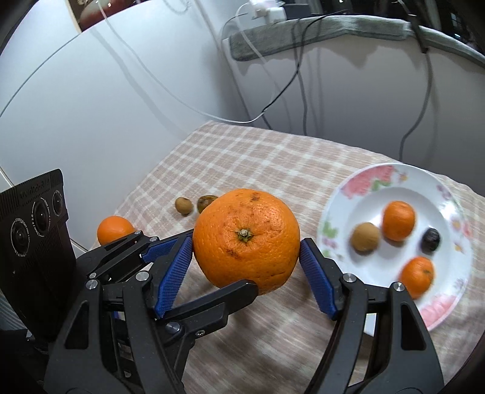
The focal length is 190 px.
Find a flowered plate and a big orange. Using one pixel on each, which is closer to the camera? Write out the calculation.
Flowered plate: at (361, 197), depth ~ 16.9 cm
Big orange: at (246, 235), depth ~ 10.0 cm
Compare the depths: 10.0 < 16.9
Answer: big orange
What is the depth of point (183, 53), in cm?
35.6
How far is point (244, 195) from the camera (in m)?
0.119
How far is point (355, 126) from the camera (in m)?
0.361
